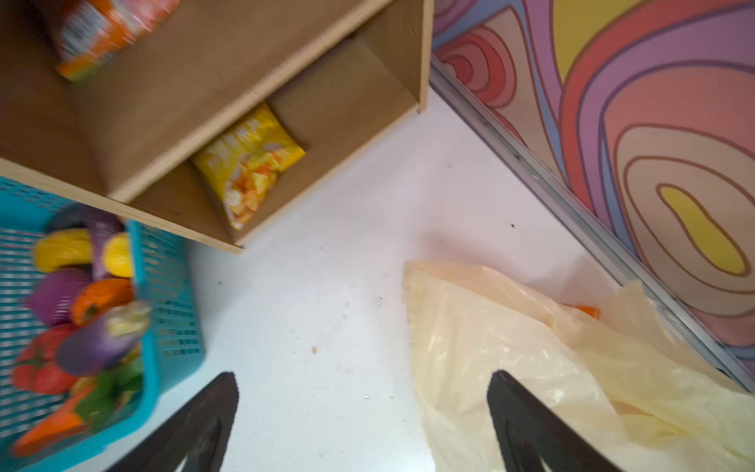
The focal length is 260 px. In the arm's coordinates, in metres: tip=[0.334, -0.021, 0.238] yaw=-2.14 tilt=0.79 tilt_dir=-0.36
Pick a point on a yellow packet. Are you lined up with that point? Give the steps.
Yellow packet: at (242, 163)
Going straight down, the gripper lands at: (400, 342)
Offset right in the picture ≈ -0.188 m
Offset up in the picture ≈ 0.207 m
Picture right, in the arm's axes = (cos(yaw), sin(yaw)) = (cos(-2.14), sin(-2.14)) = (-0.539, -0.842)
Picture up, in the arm's axes = (-sin(yaw), cos(yaw)) = (0.842, -0.539)
Move = offset right * picture right + offset up * picture up = -0.188 * (-0.539, -0.842) + 0.207 * (0.842, -0.539) = (0.276, 0.047) m
Target = tip + move = (0.334, -0.021) + (0.276, 0.047) = (0.610, 0.026) m
Length of the move = sqrt(0.276^2 + 0.047^2) = 0.280 m
Lined up (within 0.02 m)? 0.280 >= 0.02, so no
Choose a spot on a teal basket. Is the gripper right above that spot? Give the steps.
Teal basket: at (171, 343)
Going straight down, the gripper lands at: (400, 342)
Offset right in the picture ≈ -0.235 m
Offset up in the picture ≈ 0.003 m
Picture right, in the arm's axes = (cos(yaw), sin(yaw)) = (cos(-2.14), sin(-2.14)) = (-0.539, -0.842)
Picture up, in the arm's axes = (-sin(yaw), cos(yaw)) = (0.842, -0.539)
Move = offset right * picture right + offset up * picture up = -0.235 * (-0.539, -0.842) + 0.003 * (0.842, -0.539) = (0.129, 0.196) m
Target = tip + move = (0.334, -0.021) + (0.129, 0.196) = (0.463, 0.175) m
Length of the move = sqrt(0.129^2 + 0.196^2) = 0.235 m
Lined up (within 0.02 m)? 0.235 >= 0.02, so no
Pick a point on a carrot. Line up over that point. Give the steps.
Carrot: at (64, 423)
Going straight down, the gripper lands at: (400, 342)
Offset right in the picture ≈ -0.329 m
Offset up in the picture ≈ -0.067 m
Picture right, in the arm's axes = (cos(yaw), sin(yaw)) = (cos(-2.14), sin(-2.14)) = (-0.539, -0.842)
Picture up, in the arm's axes = (-sin(yaw), cos(yaw)) = (0.842, -0.539)
Move = offset right * picture right + offset up * picture up = -0.329 * (-0.539, -0.842) + (-0.067) * (0.842, -0.539) = (0.121, 0.313) m
Target = tip + move = (0.334, -0.021) + (0.121, 0.313) = (0.455, 0.292) m
Length of the move = sqrt(0.121^2 + 0.313^2) = 0.336 m
Already lined up (within 0.02 m)? 0.336 >= 0.02, so no
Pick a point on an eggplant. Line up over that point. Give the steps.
Eggplant: at (95, 348)
Going straight down, the gripper lands at: (400, 342)
Offset right in the picture ≈ -0.251 m
Offset up in the picture ≈ 0.003 m
Picture right, in the arm's axes = (cos(yaw), sin(yaw)) = (cos(-2.14), sin(-2.14)) = (-0.539, -0.842)
Picture up, in the arm's axes = (-sin(yaw), cos(yaw)) = (0.842, -0.539)
Move = offset right * picture right + offset up * picture up = -0.251 * (-0.539, -0.842) + 0.003 * (0.842, -0.539) = (0.138, 0.210) m
Target = tip + move = (0.334, -0.021) + (0.138, 0.210) = (0.472, 0.189) m
Length of the move = sqrt(0.138^2 + 0.210^2) = 0.251 m
Already lined up (within 0.02 m)? 0.251 >= 0.02, so no
